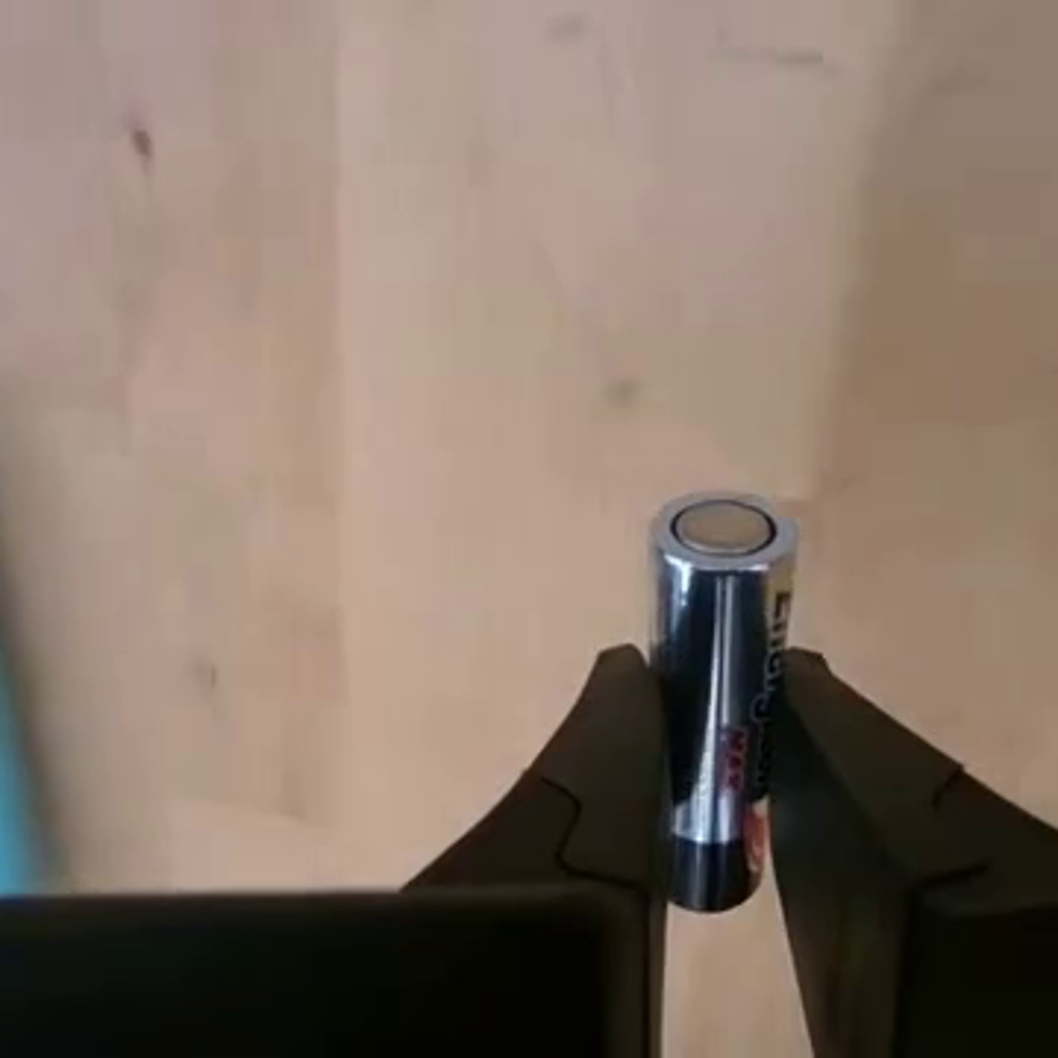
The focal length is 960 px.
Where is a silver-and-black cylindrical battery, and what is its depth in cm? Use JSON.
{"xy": [724, 539], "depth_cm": 9.5}
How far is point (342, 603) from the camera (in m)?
0.20
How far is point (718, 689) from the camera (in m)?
0.09
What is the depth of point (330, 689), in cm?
20.3
